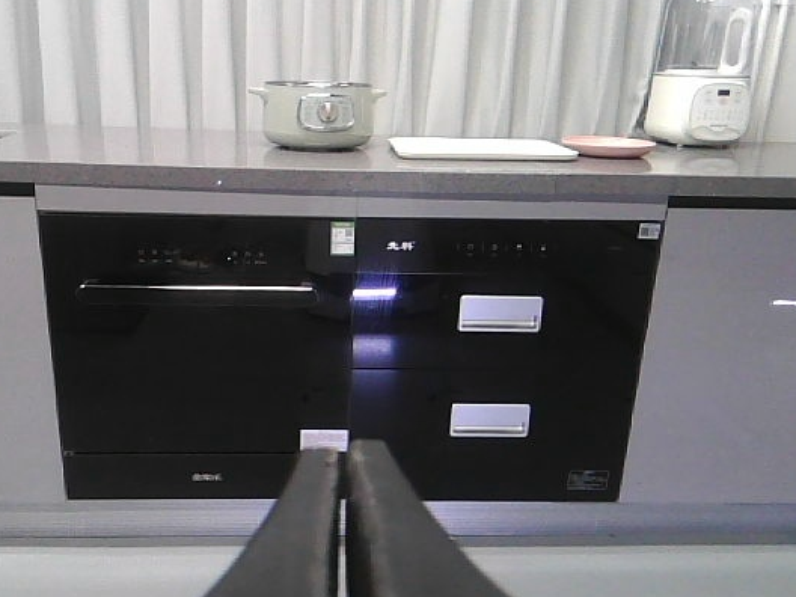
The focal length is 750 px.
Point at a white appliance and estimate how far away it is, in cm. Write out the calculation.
Pixel: (704, 58)
Endpoints: (656, 61), (749, 71)
Span in pixels = sqrt((749 - 656)**2 + (71 - 61)**2) = 94 px
Actual span ~ 22.3 cm
Depth = focal length * actual span / span in pixels = 750 * 22.3 / 94 = 177.9 cm
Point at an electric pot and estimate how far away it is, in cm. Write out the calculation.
Pixel: (309, 115)
Endpoints: (264, 115), (373, 115)
Span in pixels = 373 - 264 = 109 px
Actual span ~ 23.2 cm
Depth = focal length * actual span / span in pixels = 750 * 23.2 / 109 = 159.6 cm
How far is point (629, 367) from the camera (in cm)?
153.4
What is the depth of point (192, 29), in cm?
190.6
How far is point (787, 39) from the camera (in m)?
1.92
